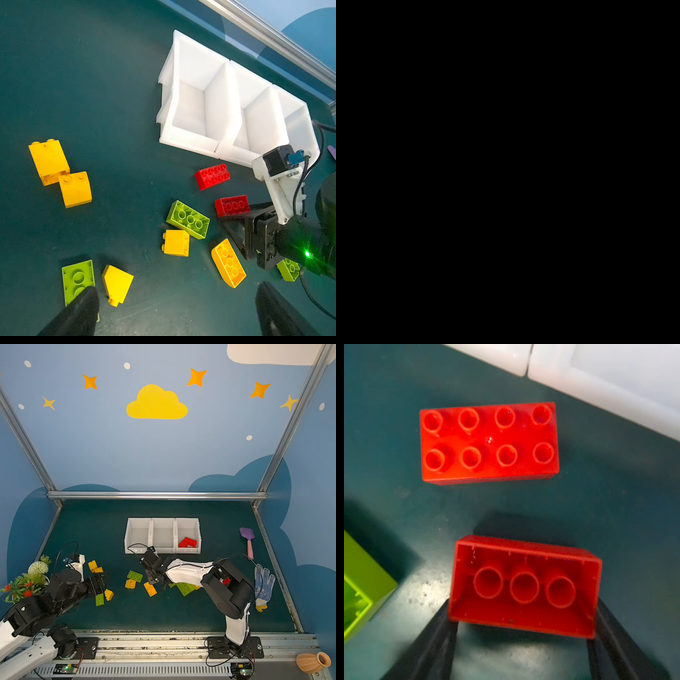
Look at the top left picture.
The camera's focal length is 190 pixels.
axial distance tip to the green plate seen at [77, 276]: 0.091 meters
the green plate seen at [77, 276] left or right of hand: Left
